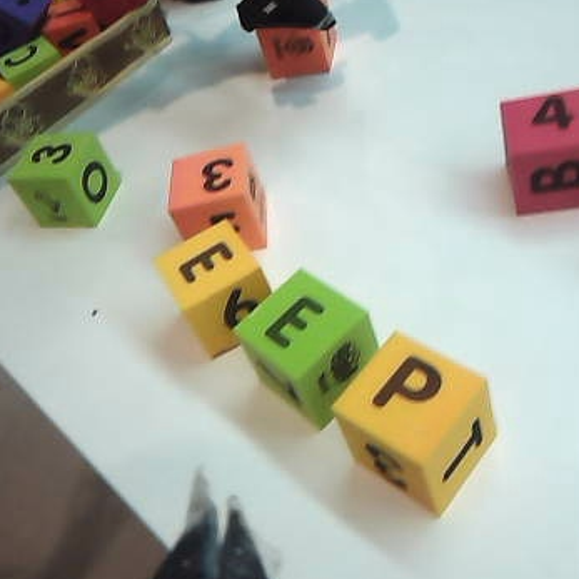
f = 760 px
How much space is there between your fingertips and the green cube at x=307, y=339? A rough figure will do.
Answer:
28 cm.
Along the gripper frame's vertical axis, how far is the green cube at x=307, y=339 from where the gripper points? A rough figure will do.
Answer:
Down 16 cm.
